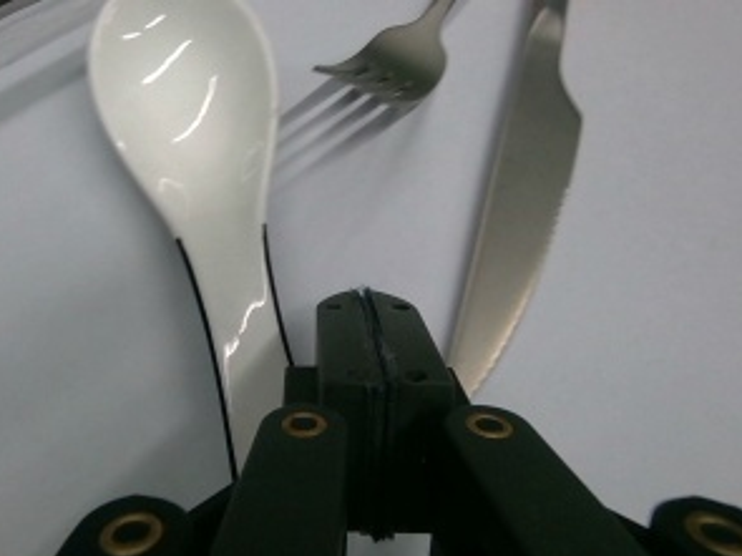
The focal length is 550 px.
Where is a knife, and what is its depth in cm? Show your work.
Pixel: (542, 129)
Opposite edges: (489, 190), (560, 208)
Span in the image = √((560 − 489)² + (208 − 190)²) = 73 px
True span ≈ 1.9 cm
Distance from the camera = focal length × true span / span in the image = 550 × 1.9 / 73 = 14.3 cm
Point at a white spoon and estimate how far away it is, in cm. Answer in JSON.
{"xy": [179, 51], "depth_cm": 12.7}
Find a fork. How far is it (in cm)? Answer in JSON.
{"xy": [393, 69], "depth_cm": 15.2}
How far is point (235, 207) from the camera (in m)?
0.125
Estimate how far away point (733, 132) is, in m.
0.158
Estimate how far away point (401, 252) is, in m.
0.131
